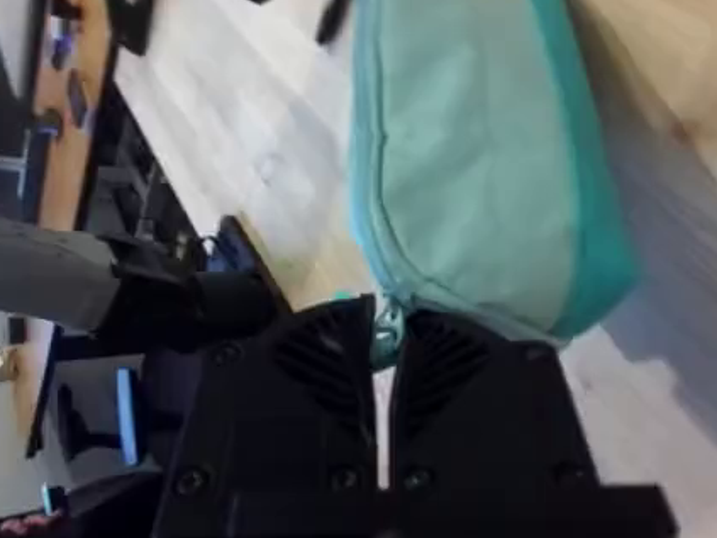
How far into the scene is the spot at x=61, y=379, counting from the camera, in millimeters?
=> It's roughly 2197mm from the lens.
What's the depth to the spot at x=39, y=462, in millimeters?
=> Estimated at 2238mm.
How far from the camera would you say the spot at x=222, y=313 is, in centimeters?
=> Approximately 52.4cm.
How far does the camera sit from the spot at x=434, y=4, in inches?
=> It's about 10.2in away.
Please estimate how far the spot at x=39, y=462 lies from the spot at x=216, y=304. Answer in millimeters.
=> It's about 2094mm.
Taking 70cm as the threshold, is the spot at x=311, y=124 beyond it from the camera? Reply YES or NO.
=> NO
